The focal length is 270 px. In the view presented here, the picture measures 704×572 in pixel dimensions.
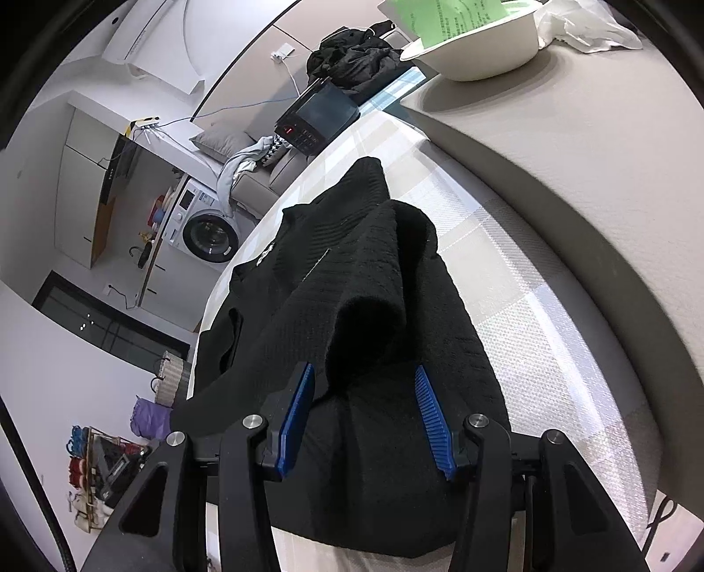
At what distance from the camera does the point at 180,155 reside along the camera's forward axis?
1552 mm

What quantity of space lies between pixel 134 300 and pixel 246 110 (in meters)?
2.757

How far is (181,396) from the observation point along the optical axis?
1.551 m

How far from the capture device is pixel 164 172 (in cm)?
207.3

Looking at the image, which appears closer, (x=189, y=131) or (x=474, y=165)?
(x=474, y=165)

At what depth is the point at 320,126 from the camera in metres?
0.837

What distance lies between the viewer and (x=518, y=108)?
119 mm

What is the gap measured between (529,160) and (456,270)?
92 millimetres

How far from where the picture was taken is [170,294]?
2700mm

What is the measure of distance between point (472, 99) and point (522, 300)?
0.534 ft

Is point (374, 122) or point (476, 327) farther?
point (374, 122)

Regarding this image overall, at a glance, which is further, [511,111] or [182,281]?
[182,281]

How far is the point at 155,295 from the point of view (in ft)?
8.741

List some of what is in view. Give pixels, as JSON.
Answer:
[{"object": "white round plastic basin", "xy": [475, 53]}, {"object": "green printed sheet", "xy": [448, 20]}]

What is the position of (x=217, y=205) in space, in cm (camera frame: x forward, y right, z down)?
(191.4, -119.1, -80.7)

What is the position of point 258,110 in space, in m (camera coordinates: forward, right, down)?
(1.986, -0.986, -1.868)

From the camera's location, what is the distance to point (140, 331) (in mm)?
2646

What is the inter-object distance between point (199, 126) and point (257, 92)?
0.688 meters
